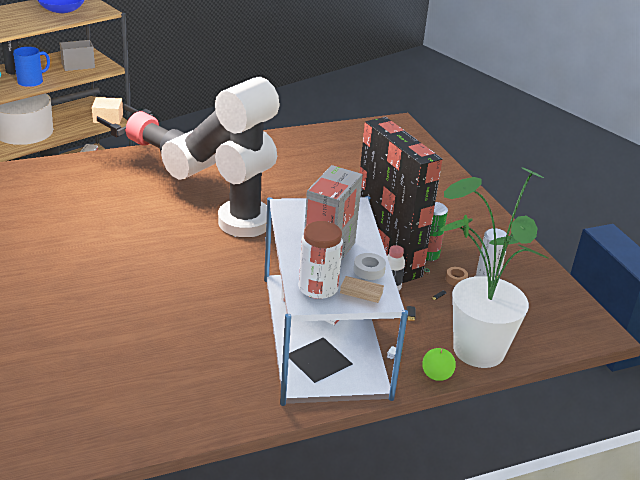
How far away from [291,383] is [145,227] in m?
0.625

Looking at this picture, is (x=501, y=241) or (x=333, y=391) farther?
(x=501, y=241)

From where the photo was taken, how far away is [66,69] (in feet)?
9.898

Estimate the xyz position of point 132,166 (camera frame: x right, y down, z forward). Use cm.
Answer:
(-48.9, -19.2, 230.5)

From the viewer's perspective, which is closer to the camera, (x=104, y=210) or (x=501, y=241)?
(x=501, y=241)

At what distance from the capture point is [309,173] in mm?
2335

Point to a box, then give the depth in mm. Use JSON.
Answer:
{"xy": [400, 190], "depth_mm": 1880}

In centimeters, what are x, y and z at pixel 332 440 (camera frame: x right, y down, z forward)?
(4.0, 63.7, 280.9)

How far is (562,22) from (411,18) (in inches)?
39.55

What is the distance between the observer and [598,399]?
3044 millimetres

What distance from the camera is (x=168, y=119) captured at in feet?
14.880

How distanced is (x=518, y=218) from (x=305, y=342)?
489 mm

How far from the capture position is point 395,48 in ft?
17.859

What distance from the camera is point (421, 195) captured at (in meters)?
1.843

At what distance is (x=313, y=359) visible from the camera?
1.717 m

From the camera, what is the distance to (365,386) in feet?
5.472

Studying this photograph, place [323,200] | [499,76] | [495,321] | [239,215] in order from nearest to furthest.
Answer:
[323,200], [495,321], [239,215], [499,76]

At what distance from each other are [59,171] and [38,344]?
667 millimetres
